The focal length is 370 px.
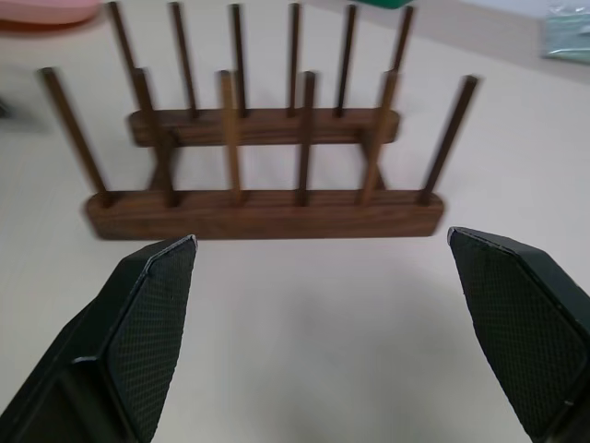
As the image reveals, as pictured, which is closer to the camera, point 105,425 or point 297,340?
point 105,425

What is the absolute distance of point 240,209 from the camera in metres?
0.21

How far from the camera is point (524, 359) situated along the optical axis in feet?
0.23

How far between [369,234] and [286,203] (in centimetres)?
5.4

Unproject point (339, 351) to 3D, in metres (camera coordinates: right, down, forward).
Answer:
(0.023, 0.059, 0.165)

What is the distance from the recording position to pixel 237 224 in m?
0.21

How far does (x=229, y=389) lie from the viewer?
0.16m

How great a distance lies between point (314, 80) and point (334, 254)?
0.316ft

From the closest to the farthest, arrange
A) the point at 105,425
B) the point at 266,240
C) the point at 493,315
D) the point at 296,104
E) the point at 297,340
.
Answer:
the point at 105,425 < the point at 493,315 < the point at 297,340 < the point at 266,240 < the point at 296,104

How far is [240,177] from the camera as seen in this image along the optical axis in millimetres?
199

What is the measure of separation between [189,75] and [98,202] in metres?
0.12

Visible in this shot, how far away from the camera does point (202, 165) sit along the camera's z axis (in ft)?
0.90

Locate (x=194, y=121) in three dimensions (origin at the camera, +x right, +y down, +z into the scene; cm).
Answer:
(-7.4, -7.7, 28.2)

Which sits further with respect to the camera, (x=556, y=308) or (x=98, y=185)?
(x=98, y=185)

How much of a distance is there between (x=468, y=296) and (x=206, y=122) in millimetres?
239

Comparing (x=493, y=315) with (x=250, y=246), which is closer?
(x=493, y=315)

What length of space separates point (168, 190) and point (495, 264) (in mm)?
170

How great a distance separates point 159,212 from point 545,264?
0.611 ft

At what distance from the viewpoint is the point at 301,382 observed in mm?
157

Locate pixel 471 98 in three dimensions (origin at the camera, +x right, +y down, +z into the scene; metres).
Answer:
(0.088, -0.060, 0.176)

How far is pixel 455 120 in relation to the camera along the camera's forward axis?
7.24 inches

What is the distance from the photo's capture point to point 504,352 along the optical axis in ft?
0.25

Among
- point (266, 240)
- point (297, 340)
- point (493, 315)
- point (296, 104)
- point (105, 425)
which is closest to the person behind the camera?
point (105, 425)
